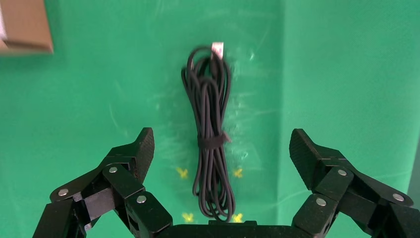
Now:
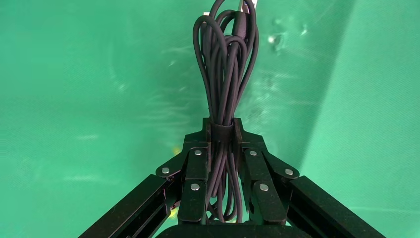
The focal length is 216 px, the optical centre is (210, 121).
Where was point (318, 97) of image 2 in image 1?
[278, 103]
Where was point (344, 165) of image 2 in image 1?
hidden
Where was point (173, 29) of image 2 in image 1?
[151, 81]
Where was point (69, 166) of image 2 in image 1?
hidden
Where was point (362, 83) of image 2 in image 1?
[310, 84]
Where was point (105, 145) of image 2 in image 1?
hidden
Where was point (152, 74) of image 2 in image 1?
[144, 117]
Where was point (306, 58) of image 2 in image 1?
[259, 76]
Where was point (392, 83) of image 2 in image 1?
[335, 78]
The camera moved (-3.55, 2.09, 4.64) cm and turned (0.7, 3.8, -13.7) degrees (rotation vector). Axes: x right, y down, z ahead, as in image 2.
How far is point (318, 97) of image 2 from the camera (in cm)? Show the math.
Same point in image 1: (278, 103)
Lens distortion: small
With the camera's turn undone = (278, 103) rotated by (-0.7, -3.8, 13.7) degrees = (265, 121)
Disparity in x = 265 - 318 = -53 px
Pixels from centre = 265 - 210 = 55 px
Depth = (focal length * move right - pixels from centre * move ahead) / disparity = (216 * (-3.55) - 55 * 4.64) / (-53) = (-766.8 - 255.2) / (-53) = -1022 / (-53) = 19.3 cm
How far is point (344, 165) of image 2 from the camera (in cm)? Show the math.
Same point in image 1: hidden, so can't triangulate
Depth: about 20.5 cm
